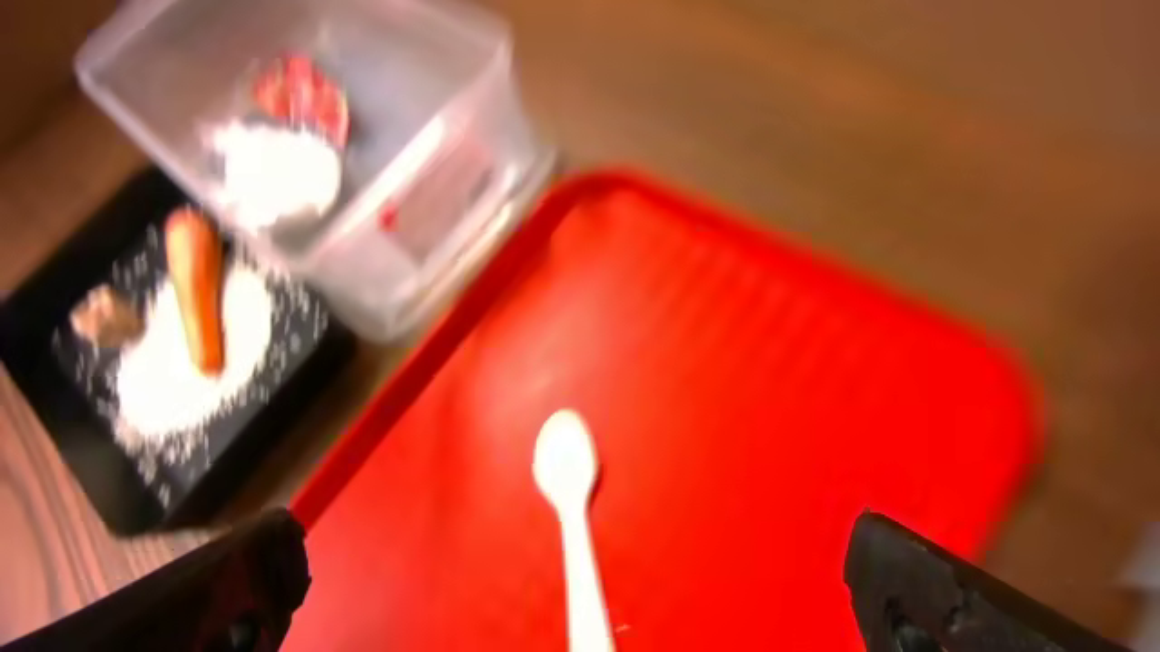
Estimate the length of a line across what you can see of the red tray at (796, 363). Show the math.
Physical size ≈ 35.9 cm
Opposite edges: (365, 412), (1039, 412)
Size in pixels = 1039 - 365 = 674 px
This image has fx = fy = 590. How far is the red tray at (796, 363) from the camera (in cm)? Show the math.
Depth = focal length × physical size / size in pixels = 590 × 35.9 / 674 = 31.4 cm
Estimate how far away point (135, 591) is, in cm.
6.5
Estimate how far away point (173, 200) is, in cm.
49.6
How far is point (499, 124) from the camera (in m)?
0.354
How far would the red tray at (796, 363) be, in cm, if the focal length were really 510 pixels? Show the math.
Depth = focal length × physical size / size in pixels = 510 × 35.9 / 674 = 27.2 cm
